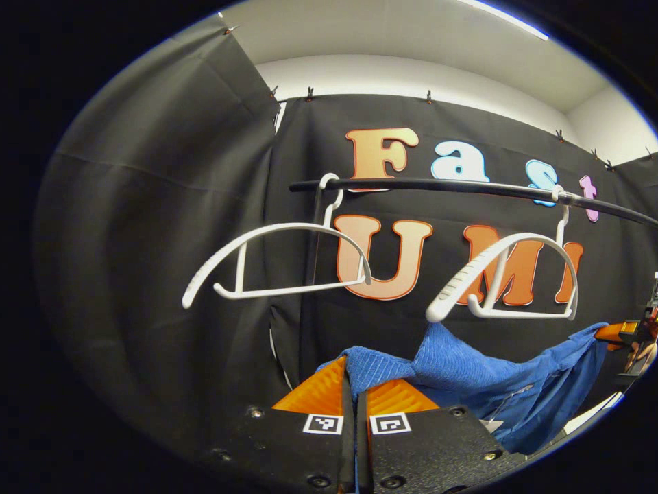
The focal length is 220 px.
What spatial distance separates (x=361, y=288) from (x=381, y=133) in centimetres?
65.3

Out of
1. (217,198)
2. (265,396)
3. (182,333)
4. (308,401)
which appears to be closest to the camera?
(308,401)

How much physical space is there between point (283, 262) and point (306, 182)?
1.657 feet

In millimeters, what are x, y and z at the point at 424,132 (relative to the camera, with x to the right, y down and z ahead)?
(349, -504, 676)

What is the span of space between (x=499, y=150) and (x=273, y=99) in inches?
39.81

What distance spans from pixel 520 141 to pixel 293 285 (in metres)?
1.199

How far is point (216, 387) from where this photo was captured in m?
0.472

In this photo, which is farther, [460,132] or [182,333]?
[460,132]

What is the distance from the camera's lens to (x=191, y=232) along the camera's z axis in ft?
1.580

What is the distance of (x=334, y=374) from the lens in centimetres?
11.0

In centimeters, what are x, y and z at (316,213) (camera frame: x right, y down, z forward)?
(-1.9, -5.7, 32.0)

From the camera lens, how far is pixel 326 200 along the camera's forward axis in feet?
1.052

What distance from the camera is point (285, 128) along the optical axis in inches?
32.01

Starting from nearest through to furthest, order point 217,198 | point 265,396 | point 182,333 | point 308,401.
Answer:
point 308,401 < point 182,333 < point 217,198 < point 265,396

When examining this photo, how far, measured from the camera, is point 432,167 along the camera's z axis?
2.159ft

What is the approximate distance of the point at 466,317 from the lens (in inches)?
24.17

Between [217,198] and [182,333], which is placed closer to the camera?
[182,333]

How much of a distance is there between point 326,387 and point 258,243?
2.333ft

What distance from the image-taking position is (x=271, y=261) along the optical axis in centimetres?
78.1

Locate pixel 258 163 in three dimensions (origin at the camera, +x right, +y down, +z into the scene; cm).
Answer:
(-27.4, -35.4, 74.7)

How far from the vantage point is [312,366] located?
79.0 centimetres

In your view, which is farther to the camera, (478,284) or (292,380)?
(292,380)

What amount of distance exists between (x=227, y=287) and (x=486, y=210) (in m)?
0.892
